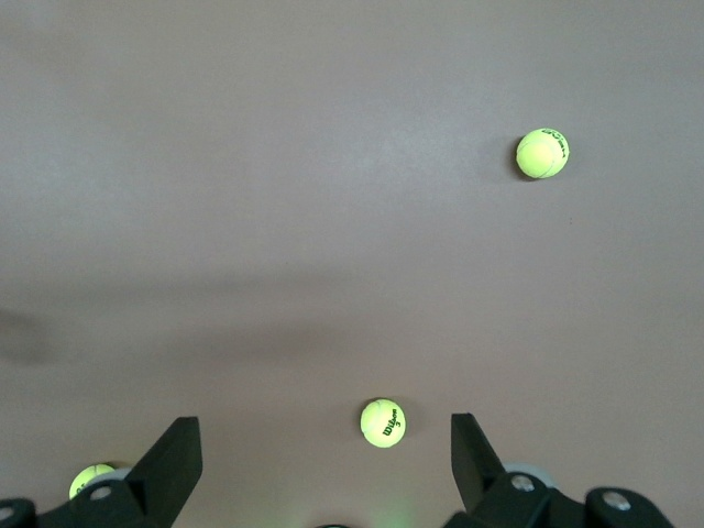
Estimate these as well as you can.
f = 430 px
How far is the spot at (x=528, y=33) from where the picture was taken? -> 0.595 m
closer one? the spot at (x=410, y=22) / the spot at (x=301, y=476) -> The spot at (x=410, y=22)
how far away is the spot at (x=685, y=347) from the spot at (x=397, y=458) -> 0.489 m
